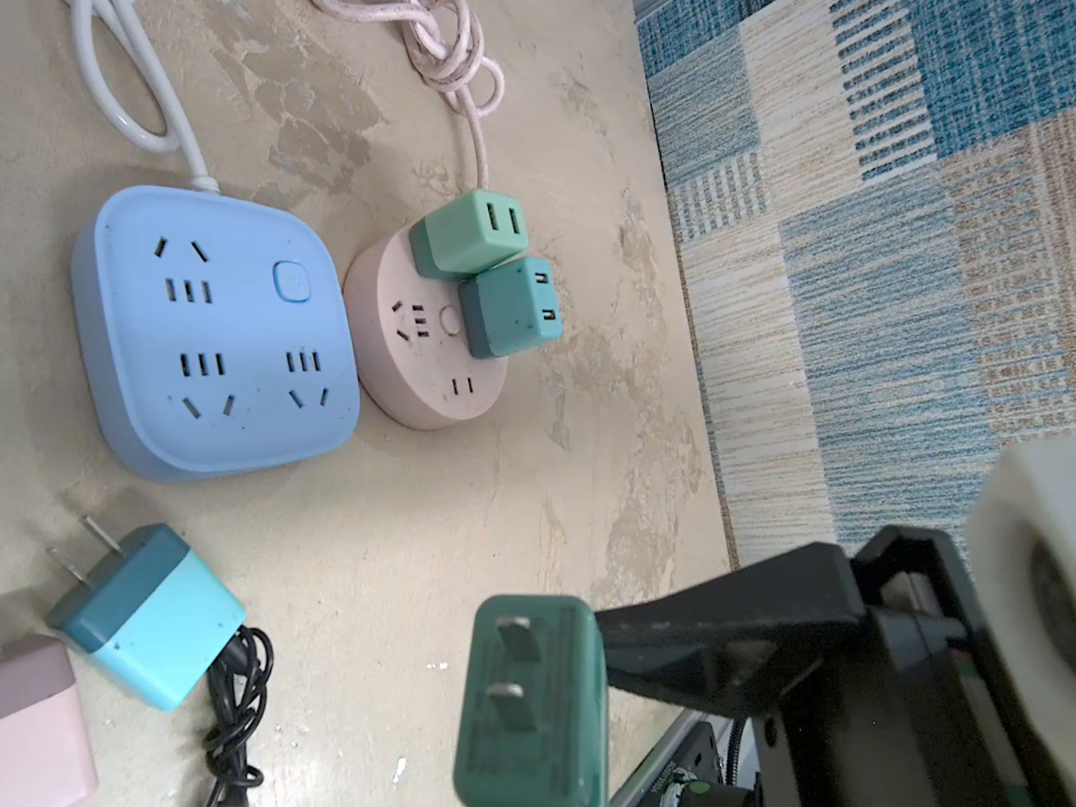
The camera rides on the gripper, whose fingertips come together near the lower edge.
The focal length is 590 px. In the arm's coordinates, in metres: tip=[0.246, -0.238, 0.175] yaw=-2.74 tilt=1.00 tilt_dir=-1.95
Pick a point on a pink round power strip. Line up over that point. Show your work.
Pink round power strip: pixel (425, 379)
Spot straight below the gripper: (139, 686)
Gap right in the picture ≈ 0.120 m
Gap up in the picture ≈ 0.121 m
Picture right, in the arm's axes = (cos(yaw), sin(yaw)) = (cos(-2.74), sin(-2.74)) = (-0.920, -0.391)
Picture up, in the arm's axes = (-sin(yaw), cos(yaw)) = (0.391, -0.920)
Move = gap right · picture right + gap up · picture up = 0.120 · (-0.920, -0.391) + 0.121 · (0.391, -0.920) = (-0.063, -0.158) m
Target = tip + move = (0.246, -0.238) + (-0.063, -0.158) = (0.183, -0.396) m
Distance to move = √((-0.063)² + (-0.158)²) = 0.170 m
Lined up already (within 0.02 m)? 0.170 ≥ 0.02, so no
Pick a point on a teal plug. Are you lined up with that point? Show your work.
Teal plug: pixel (513, 317)
Spot straight below the gripper: (139, 686)
Gap right in the picture ≈ 0.153 m
Gap up in the picture ≈ 0.153 m
Picture right, in the arm's axes = (cos(yaw), sin(yaw)) = (cos(-2.74), sin(-2.74)) = (-0.920, -0.391)
Picture up, in the arm's axes = (-sin(yaw), cos(yaw)) = (0.391, -0.920)
Move = gap right · picture right + gap up · picture up = 0.153 · (-0.920, -0.391) + 0.153 · (0.391, -0.920) = (-0.081, -0.201) m
Target = tip + move = (0.246, -0.238) + (-0.081, -0.201) = (0.165, -0.439) m
Distance to move = √((-0.081)² + (-0.201)²) = 0.217 m
Lined up (within 0.02 m)? 0.217 ≥ 0.02, so no
